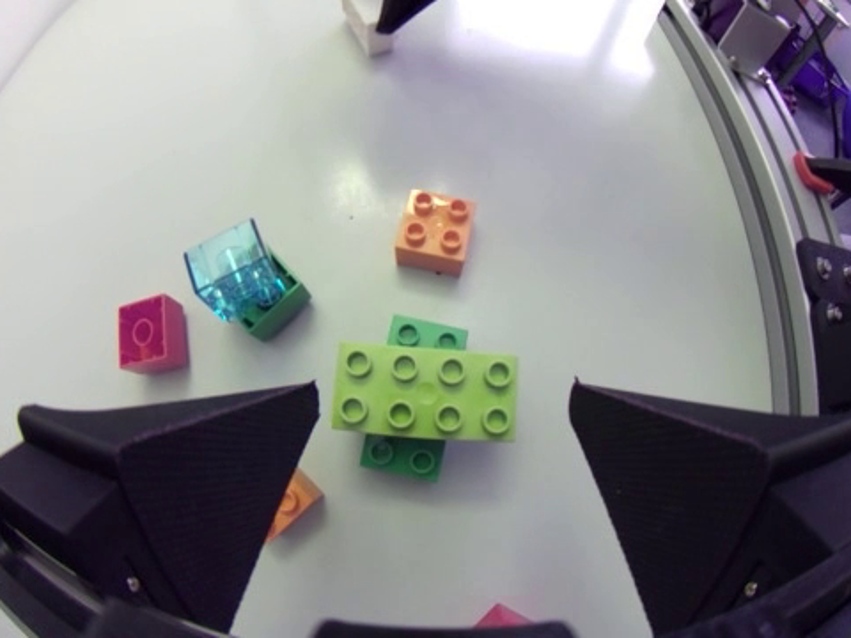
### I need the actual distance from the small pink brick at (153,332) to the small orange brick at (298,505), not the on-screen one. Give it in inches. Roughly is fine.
About 4 in.

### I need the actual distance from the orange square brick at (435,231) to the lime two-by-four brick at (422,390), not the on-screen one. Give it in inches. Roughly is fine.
About 3 in.

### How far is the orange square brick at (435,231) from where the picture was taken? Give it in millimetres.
About 176 mm.

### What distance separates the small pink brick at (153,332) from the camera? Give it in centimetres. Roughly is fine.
About 15 cm.

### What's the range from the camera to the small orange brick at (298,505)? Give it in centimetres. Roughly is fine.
About 14 cm.

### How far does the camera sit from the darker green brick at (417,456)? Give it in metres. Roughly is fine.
About 0.15 m.

